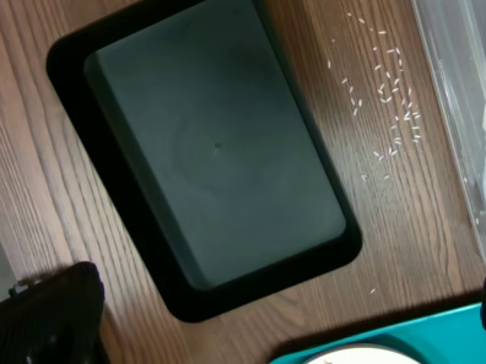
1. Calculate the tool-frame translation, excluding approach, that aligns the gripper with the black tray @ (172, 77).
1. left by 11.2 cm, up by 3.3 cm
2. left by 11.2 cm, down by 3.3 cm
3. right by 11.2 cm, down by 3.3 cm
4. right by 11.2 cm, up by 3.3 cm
2
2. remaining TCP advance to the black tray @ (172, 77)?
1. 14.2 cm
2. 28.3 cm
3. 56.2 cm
2
